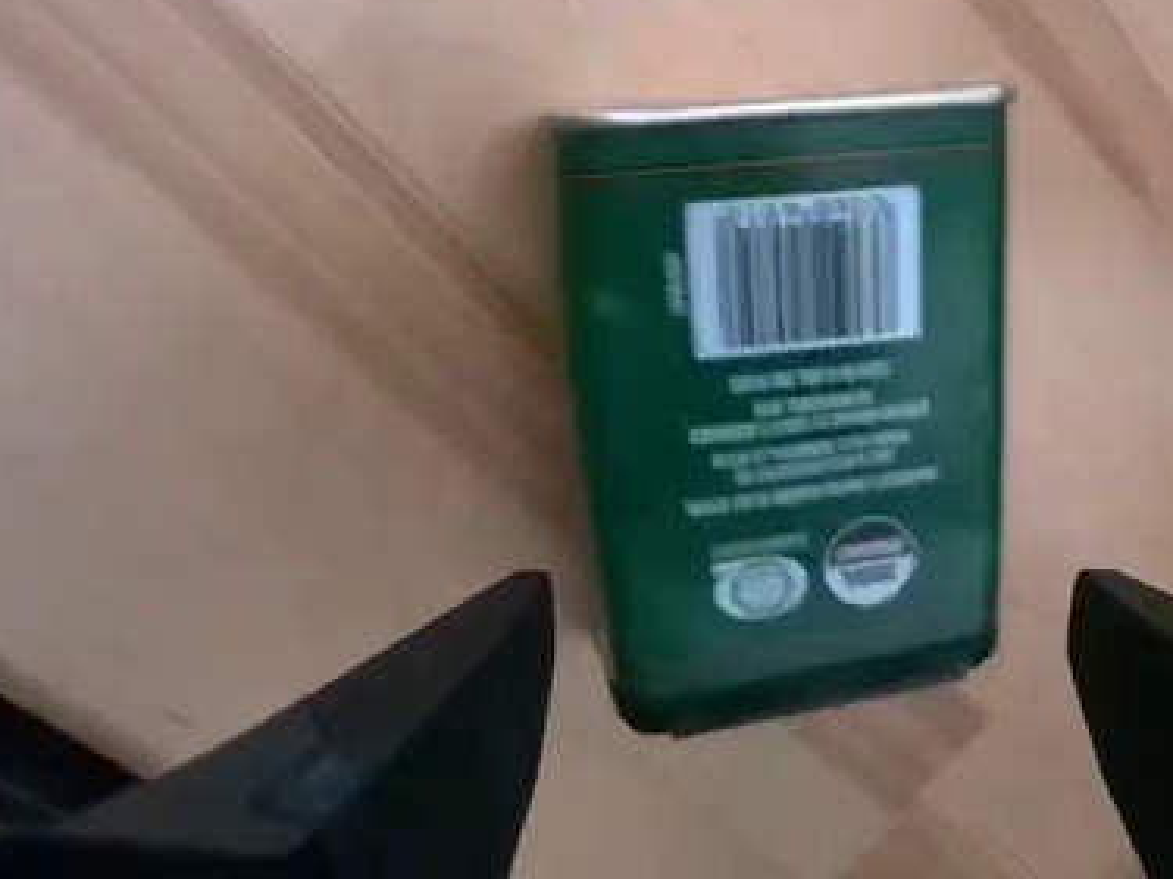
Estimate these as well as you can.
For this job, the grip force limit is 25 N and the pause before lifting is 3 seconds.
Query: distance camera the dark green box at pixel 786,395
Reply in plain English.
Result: The dark green box at pixel 786,395 sits 12.6 cm from the camera.
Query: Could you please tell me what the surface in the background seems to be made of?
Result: The surface seems to be made of wood.
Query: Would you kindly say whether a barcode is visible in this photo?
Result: Yes, a barcode is visible.
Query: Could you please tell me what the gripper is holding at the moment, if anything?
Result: It is holding nothing.
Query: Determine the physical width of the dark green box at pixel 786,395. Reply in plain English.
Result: The breadth of the dark green box at pixel 786,395 is about 5.6 cm.
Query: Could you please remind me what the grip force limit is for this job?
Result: The grip force limit for this job is 25 N.
